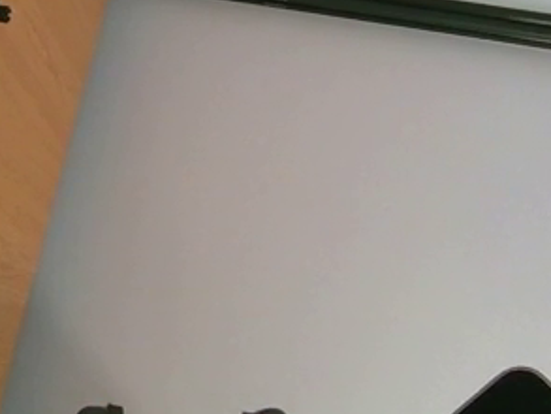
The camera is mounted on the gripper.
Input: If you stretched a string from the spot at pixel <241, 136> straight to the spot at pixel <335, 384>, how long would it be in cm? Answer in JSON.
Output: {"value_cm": 29.2}
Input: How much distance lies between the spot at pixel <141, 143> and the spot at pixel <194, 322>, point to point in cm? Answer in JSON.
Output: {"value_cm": 21.4}
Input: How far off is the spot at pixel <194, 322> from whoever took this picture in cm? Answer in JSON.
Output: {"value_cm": 79.4}
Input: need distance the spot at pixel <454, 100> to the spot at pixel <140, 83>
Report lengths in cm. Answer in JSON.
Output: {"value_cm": 36.4}
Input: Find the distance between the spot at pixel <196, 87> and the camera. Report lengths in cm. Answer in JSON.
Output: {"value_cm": 86.4}
